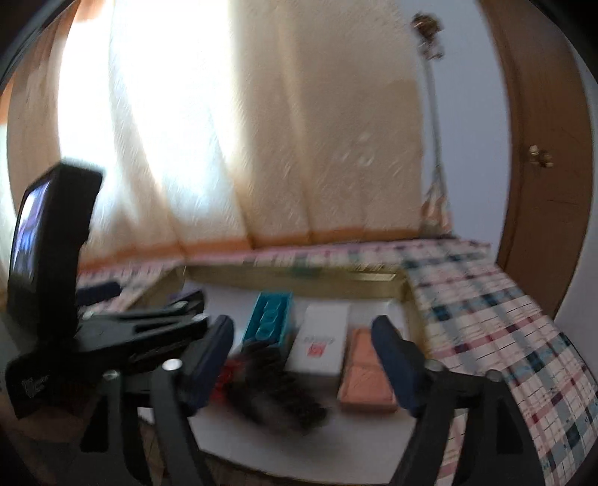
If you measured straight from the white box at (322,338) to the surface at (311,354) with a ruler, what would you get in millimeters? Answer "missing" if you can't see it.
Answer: 18 mm
